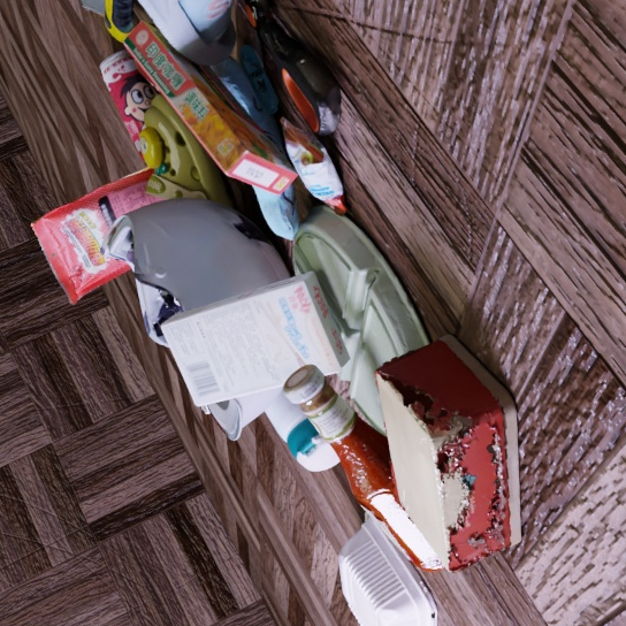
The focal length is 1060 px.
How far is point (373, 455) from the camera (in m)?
0.829
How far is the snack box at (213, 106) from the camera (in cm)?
81.6
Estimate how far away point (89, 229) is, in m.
1.250
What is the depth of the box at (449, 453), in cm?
75.5
